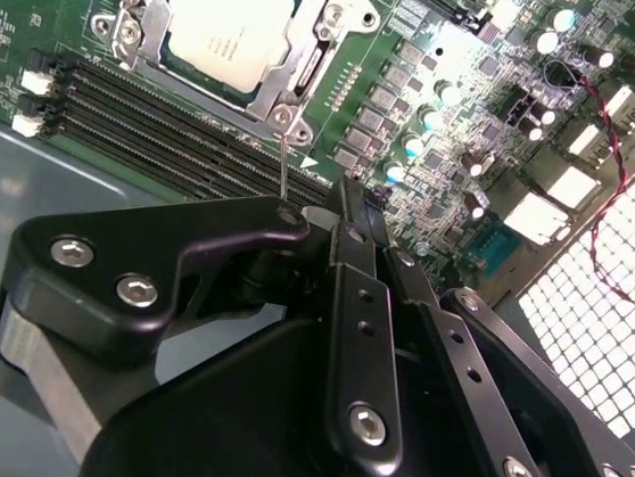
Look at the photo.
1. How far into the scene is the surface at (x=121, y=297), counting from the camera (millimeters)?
Approximately 68 millimeters.
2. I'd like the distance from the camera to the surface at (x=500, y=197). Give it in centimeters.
Approximately 20.4 centimeters.
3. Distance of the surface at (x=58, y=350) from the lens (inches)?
Approximately 2.6 inches.
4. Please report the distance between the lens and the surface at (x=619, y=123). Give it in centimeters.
Approximately 18.1 centimeters.
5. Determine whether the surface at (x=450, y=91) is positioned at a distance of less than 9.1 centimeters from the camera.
Nope.
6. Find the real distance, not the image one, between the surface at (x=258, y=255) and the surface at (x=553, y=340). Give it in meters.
Approximately 0.131 meters.
